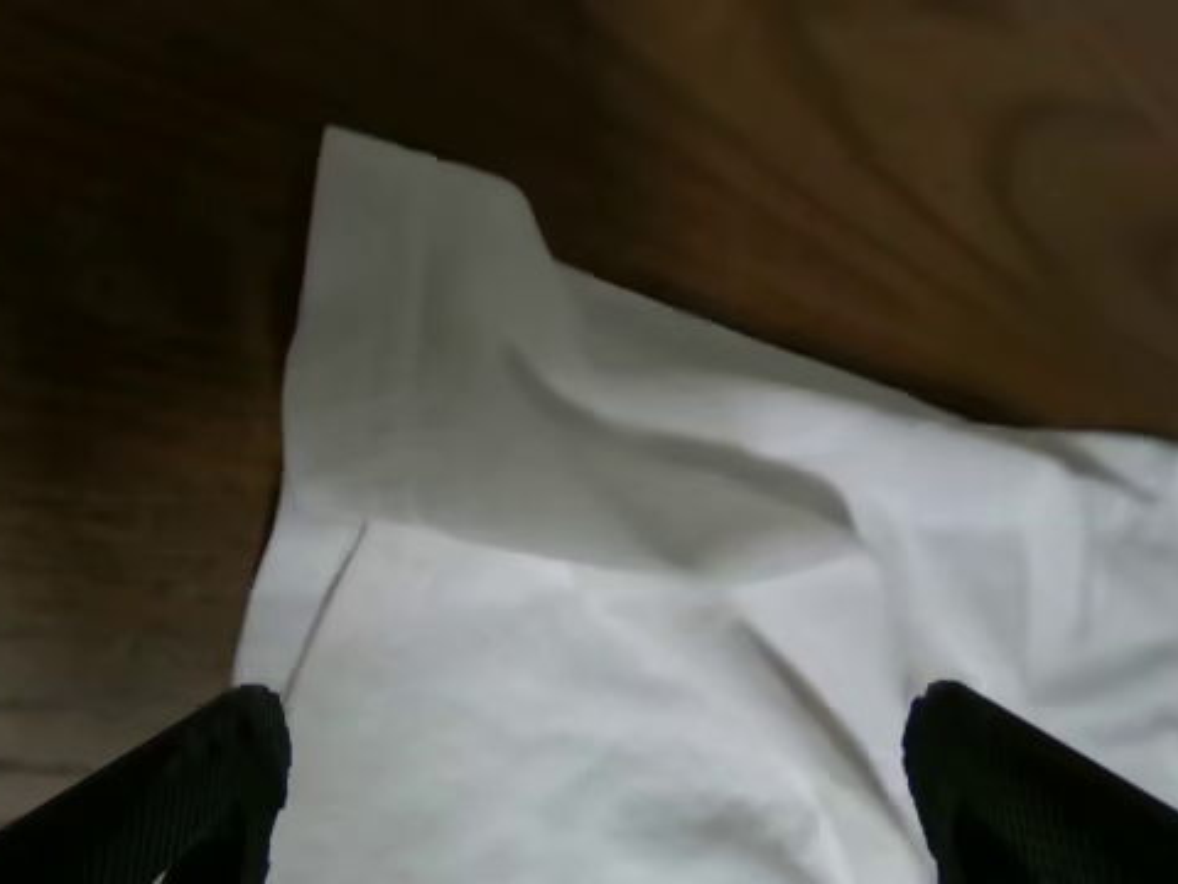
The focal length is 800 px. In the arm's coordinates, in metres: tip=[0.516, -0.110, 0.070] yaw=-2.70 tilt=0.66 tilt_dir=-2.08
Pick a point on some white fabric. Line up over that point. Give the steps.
White fabric: at (700, 543)
Where the gripper would land: (391, 581)
Offset right in the image: about 0.069 m
Offset up in the image: about 0.003 m
Image right, in the arm's axes = (cos(yaw), sin(yaw)) = (cos(-2.70), sin(-2.70)) = (-0.904, -0.427)
Image up, in the arm's axes = (-sin(yaw), cos(yaw)) = (0.427, -0.904)
Move = offset right * image right + offset up * image up = 0.069 * (-0.904, -0.427) + 0.003 * (0.427, -0.904) = (-0.061, -0.032) m
New position = tip + move = (0.516, -0.110) + (-0.061, -0.032) = (0.455, -0.142) m
Distance to move = sqrt((-0.061)^2 + (-0.032)^2) = 0.069 m
Lined up before the move (within 0.02 m)? 0.069 >= 0.02, so no
